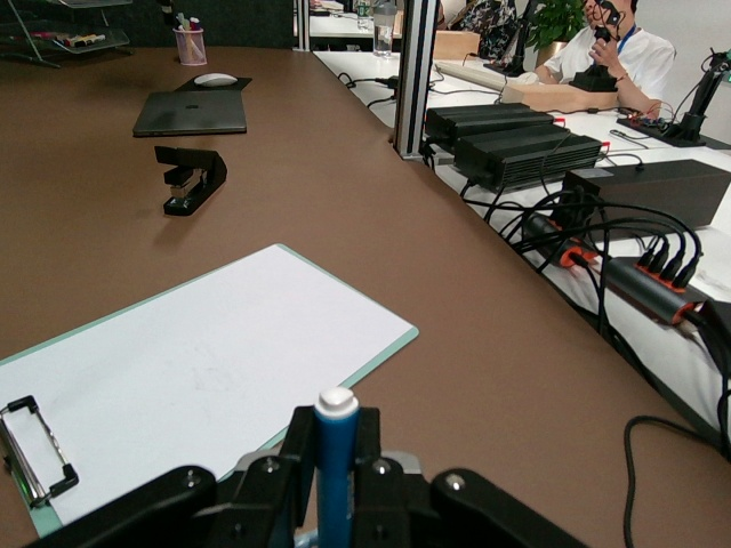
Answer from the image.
Q: Where in the image can you see a marker?
A: column 336, row 470
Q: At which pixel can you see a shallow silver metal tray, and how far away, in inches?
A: I don't see a shallow silver metal tray.
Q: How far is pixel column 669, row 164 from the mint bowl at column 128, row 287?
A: There isn't a mint bowl in this view.
